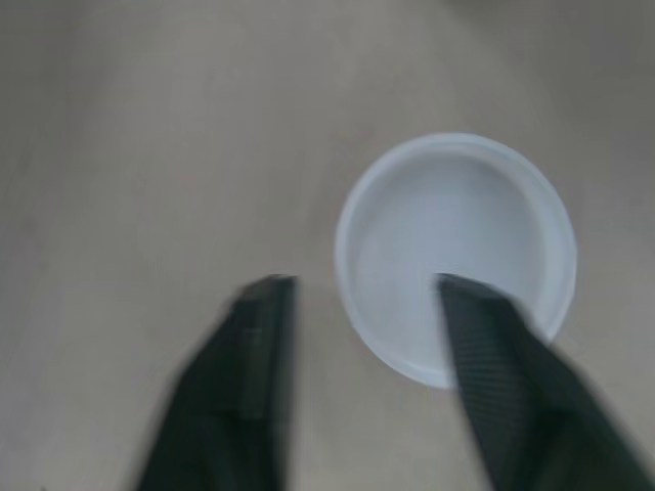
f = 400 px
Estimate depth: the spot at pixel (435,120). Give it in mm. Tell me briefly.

About 121 millimeters from the camera.

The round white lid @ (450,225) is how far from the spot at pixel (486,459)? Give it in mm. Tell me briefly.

Looks like 63 millimeters.

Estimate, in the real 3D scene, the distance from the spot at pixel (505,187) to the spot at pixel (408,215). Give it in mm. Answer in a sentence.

I'd say 29 millimeters.

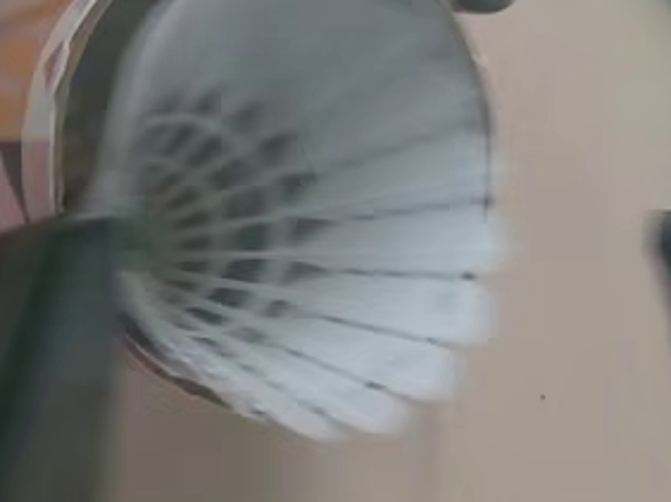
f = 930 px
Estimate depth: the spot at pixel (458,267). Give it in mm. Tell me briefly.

About 159 millimeters from the camera.

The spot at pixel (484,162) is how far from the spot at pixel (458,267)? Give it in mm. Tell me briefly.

Looks like 18 millimeters.

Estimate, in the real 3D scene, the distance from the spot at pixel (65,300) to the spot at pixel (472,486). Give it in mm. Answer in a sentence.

I'd say 256 millimeters.

